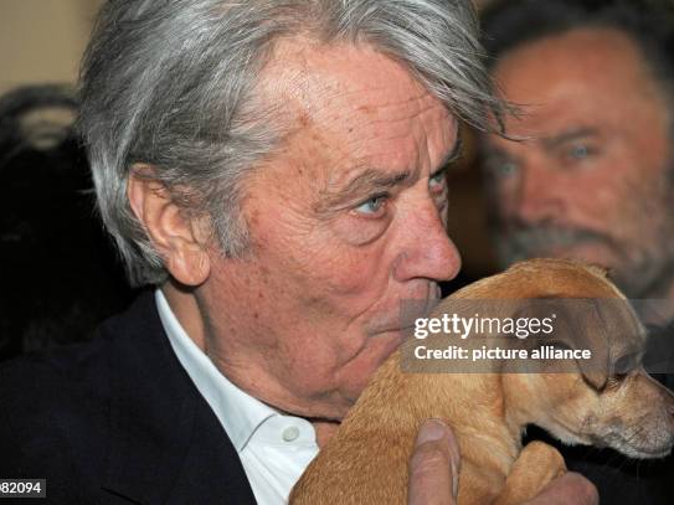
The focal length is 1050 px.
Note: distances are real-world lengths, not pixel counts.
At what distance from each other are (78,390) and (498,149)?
240cm

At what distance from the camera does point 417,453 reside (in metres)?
2.14

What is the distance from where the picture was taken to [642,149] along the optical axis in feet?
14.3

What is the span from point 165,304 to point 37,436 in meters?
0.43

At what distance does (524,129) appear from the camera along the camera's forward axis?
350 centimetres

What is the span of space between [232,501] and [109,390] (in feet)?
1.36

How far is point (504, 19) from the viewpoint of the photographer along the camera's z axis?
4.75m

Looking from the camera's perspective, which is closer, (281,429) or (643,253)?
(281,429)

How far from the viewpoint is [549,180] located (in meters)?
4.20

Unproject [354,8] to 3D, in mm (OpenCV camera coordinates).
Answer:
(36, -506, 2168)

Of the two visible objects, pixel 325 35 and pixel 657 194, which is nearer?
pixel 325 35

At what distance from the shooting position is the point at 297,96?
2.12m

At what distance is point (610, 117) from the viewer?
169 inches

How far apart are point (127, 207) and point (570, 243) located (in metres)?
2.18

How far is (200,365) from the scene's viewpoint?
2.40 meters

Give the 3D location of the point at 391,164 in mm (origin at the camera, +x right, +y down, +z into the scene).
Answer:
(110, -178, 2114)

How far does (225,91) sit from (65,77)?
13.9ft

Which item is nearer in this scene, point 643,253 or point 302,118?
point 302,118

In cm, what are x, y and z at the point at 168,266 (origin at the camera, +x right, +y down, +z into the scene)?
(-38, 3, 234)

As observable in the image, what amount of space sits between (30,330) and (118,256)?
15.4 inches

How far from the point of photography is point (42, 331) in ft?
9.91
